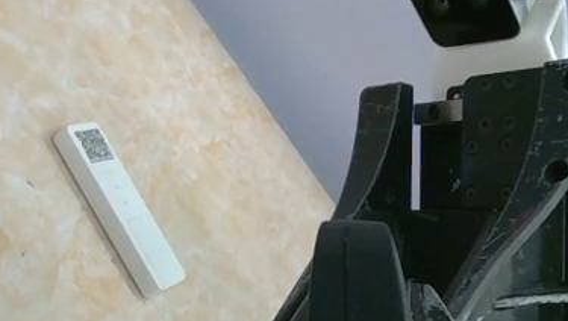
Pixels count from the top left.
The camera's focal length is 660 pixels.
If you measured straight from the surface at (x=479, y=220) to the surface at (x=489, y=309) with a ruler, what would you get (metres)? They're about 0.057 m apart.
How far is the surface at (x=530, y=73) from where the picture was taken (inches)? Looks like 9.0 in.
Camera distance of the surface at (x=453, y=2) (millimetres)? The camera is 252 mm from the surface at (x=453, y=2).
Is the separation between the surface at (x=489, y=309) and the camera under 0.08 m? Nope
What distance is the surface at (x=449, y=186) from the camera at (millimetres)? I'd say 257 mm.
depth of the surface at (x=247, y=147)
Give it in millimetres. It's roughly 761 mm from the lens.
